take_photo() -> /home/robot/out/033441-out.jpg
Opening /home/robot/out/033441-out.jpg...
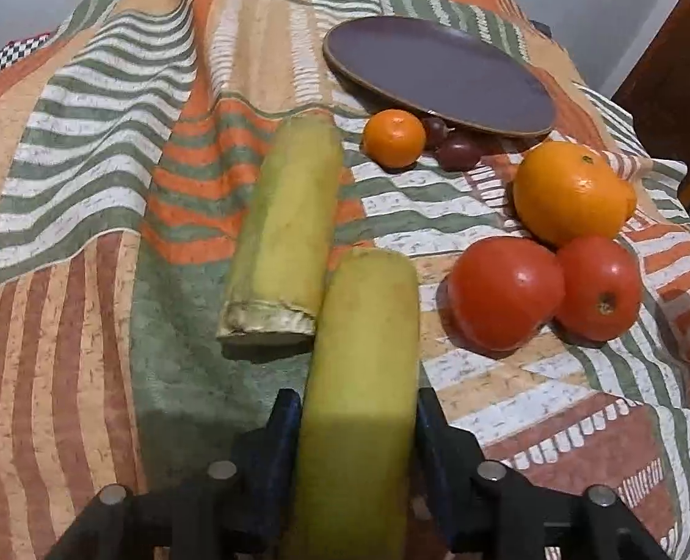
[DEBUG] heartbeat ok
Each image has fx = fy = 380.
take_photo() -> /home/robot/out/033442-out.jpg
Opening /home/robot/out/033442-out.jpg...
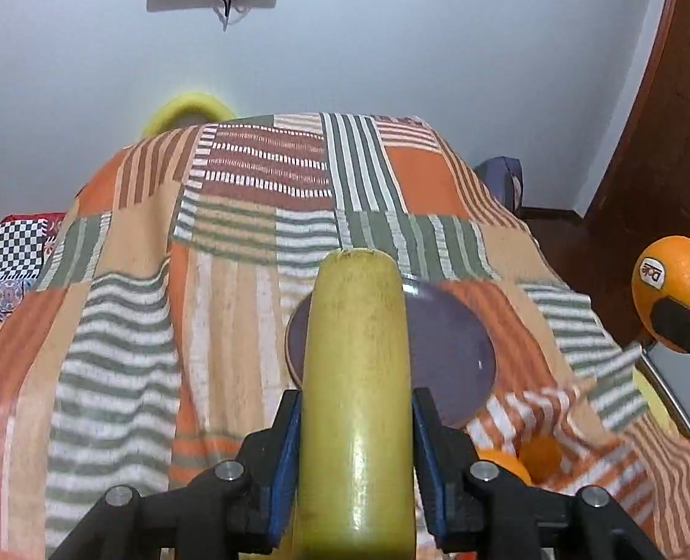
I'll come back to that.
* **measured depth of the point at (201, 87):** 1066 mm
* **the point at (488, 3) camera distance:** 1081 mm
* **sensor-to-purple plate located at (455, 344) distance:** 348 mm
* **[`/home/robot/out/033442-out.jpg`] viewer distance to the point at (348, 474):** 82 mm
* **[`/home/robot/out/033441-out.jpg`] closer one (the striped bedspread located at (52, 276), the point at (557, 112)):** The striped bedspread located at (52, 276)
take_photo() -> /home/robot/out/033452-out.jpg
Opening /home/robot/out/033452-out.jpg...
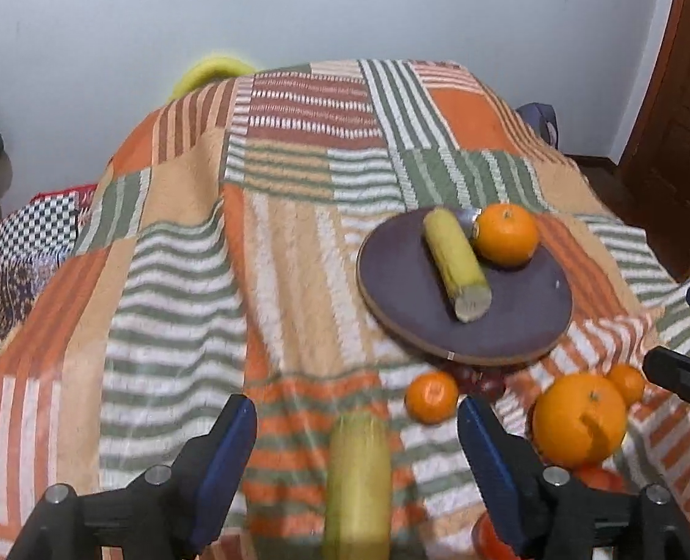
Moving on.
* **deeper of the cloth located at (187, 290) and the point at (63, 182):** The point at (63, 182)
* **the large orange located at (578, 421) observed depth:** 182 mm
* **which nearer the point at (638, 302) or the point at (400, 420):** The point at (400, 420)
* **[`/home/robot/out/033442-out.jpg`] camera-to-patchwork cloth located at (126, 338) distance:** 307 mm
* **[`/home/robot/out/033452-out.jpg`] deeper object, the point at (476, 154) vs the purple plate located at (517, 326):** The point at (476, 154)
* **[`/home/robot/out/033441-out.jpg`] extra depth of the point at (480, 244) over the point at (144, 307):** 24 mm
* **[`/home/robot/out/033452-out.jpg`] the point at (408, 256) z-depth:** 330 mm
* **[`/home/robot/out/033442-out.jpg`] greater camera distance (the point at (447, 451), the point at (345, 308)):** The point at (345, 308)
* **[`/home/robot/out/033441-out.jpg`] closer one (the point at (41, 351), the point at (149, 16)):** The point at (41, 351)
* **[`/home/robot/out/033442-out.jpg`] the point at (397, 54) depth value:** 1175 mm
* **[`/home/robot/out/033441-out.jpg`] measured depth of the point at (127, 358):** 100 mm
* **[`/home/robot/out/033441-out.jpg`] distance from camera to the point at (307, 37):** 266 mm
